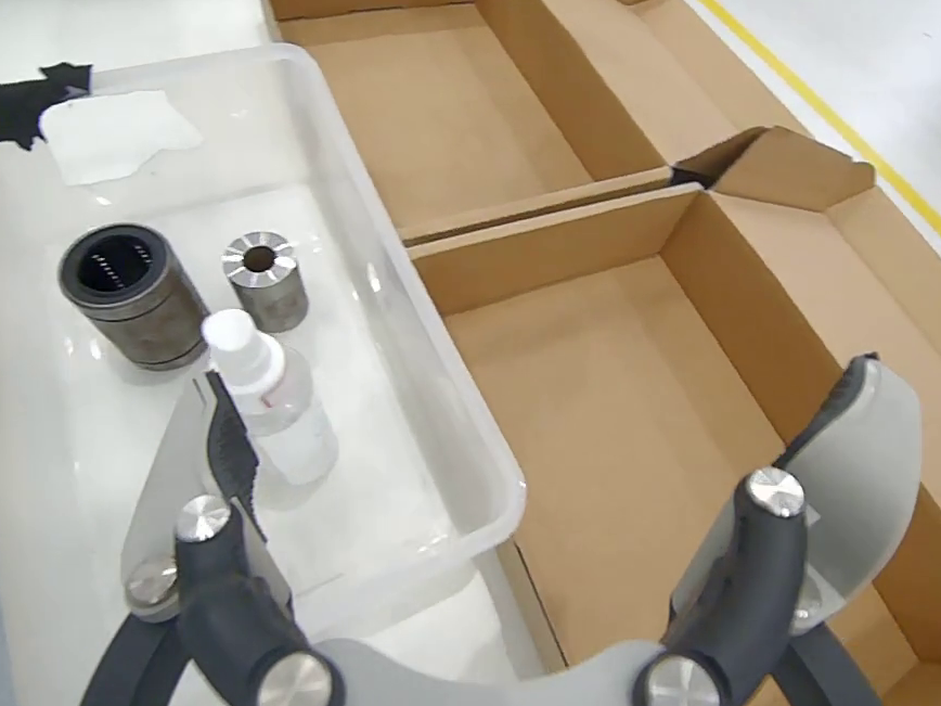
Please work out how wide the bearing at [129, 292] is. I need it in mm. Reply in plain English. Measured across, the bearing at [129, 292] comes to 51 mm.
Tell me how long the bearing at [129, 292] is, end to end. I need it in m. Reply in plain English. From one end to the other, the bearing at [129, 292] is roughly 0.082 m.
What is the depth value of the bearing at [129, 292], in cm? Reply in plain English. The distance between the lens and the bearing at [129, 292] is 24.3 cm.
